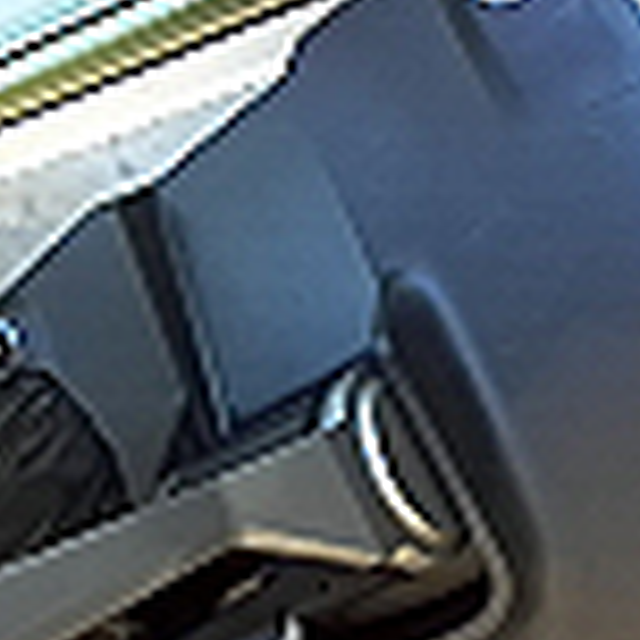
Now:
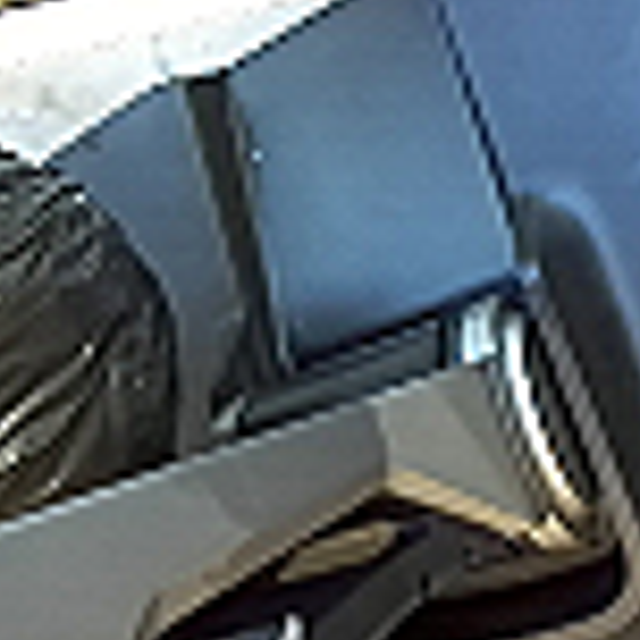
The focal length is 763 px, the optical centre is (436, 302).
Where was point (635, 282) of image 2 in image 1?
[476, 338]
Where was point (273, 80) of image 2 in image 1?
[190, 190]
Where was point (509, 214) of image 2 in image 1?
[382, 289]
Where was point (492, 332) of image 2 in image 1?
[345, 403]
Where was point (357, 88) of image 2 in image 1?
[255, 192]
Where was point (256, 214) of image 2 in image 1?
[190, 307]
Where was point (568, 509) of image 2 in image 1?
[425, 538]
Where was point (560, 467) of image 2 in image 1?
[409, 504]
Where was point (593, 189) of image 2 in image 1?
[436, 264]
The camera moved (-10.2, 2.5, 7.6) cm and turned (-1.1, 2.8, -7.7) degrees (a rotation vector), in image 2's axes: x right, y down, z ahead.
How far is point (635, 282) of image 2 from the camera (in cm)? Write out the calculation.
Match in image 1: (476, 338)
Lens distortion: small
Corrected for the turn = (476, 338) rotated by (1.1, -2.8, 7.7) degrees = (435, 326)
Shift in x = 435 - 635 = -200 px
Pixels from centre = 435 - 436 = -1 px
Depth = (focal length * move right - pixels from centre * move ahead) / shift = (763 * (-10.2) - (-1) * 7.6) / (-200) = (-7782.6 - (-7.6)) / (-200) = -7775 / (-200) = 38.9 cm
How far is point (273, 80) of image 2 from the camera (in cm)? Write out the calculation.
Match in image 1: (190, 190)
Lens distortion: small
Corrected for the turn = (190, 190) rotated by (1.1, -2.8, 7.7) degrees = (166, 138)
Shift in x = 166 - 273 = -107 px
Pixels from centre = 166 - 436 = -270 px
Depth = (focal length * move right - pixels from centre * move ahead) / shift = (763 * (-10.2) - (-270) * 7.6) / (-107) = (-7782.6 - (-2052)) / (-107) = -5730.6 / (-107) = 53.6 cm
